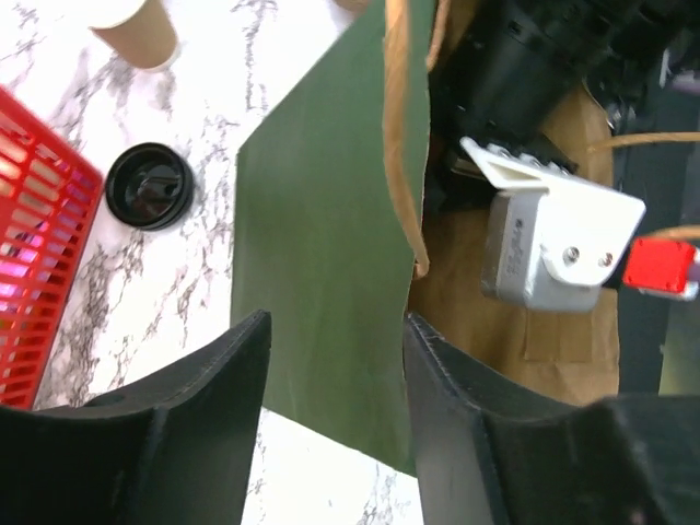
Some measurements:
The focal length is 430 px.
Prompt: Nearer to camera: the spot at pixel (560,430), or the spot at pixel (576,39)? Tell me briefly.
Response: The spot at pixel (560,430), it seems.

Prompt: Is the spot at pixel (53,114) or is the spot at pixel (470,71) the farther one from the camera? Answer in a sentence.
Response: The farther one is the spot at pixel (53,114).

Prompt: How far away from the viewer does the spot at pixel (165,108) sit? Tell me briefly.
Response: Approximately 0.479 meters.

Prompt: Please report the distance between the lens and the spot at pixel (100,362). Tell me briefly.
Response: 0.436 meters, roughly.

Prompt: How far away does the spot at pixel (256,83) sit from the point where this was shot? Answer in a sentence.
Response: It's 0.478 meters away.

